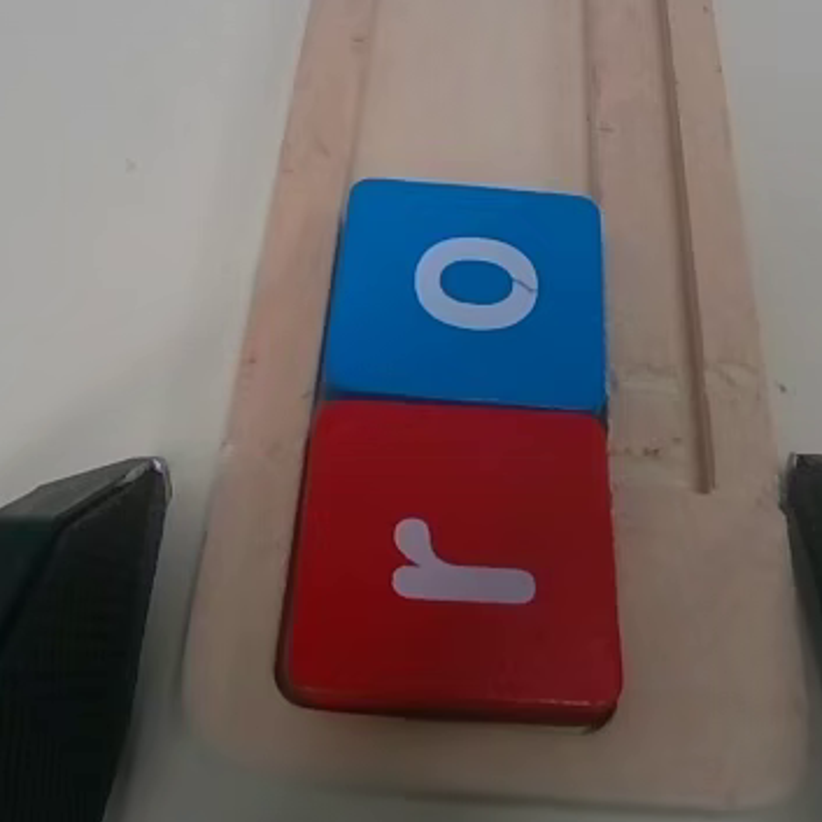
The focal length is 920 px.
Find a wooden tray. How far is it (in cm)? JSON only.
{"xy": [511, 29], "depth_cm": 14.1}
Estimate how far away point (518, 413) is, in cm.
9.5
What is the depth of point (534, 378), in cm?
9.8
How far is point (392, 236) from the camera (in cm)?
10.7
